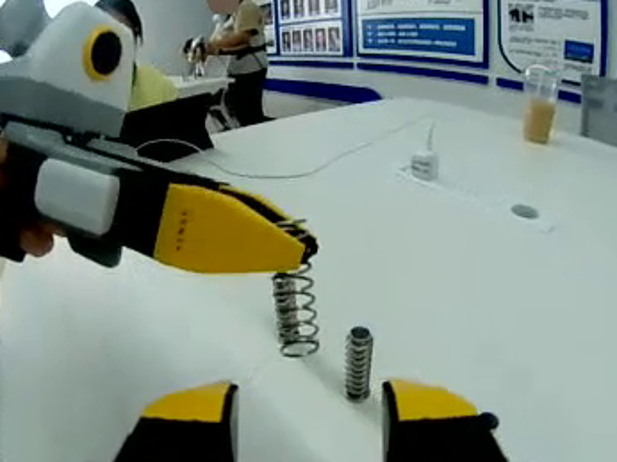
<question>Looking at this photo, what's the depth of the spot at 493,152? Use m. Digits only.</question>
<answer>0.650</answer>
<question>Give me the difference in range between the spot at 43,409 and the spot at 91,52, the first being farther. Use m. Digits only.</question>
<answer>0.064</answer>
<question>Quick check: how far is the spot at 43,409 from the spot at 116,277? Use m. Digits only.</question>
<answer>0.175</answer>
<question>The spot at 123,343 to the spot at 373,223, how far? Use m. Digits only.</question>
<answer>0.295</answer>
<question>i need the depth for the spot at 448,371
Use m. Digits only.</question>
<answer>0.237</answer>
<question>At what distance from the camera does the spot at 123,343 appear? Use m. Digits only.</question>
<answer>0.274</answer>
